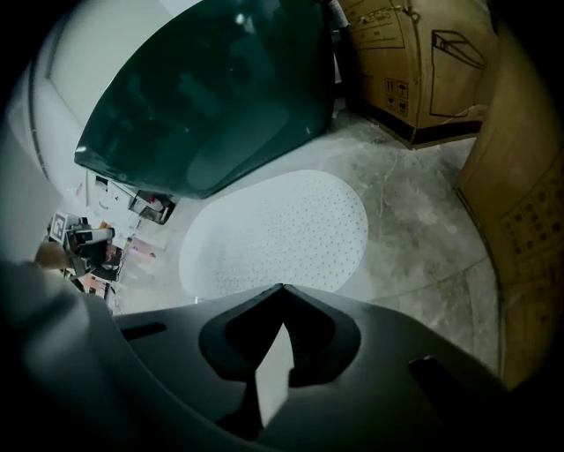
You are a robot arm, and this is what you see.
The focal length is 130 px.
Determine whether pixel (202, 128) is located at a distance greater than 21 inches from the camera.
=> No
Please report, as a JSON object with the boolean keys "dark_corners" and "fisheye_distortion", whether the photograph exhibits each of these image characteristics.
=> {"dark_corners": true, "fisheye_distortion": true}
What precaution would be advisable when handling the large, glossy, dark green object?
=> Avoid scratching its glossy surface.
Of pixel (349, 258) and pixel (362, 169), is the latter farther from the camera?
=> Yes
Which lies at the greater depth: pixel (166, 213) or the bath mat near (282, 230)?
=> Pixel (166, 213)
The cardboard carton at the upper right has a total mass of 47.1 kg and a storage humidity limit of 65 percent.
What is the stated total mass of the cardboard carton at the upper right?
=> 47.1 kg
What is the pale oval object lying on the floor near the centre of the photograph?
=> It is a white mat with a pattern of small dots.
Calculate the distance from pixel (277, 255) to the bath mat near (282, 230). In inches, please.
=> 2.8 inches
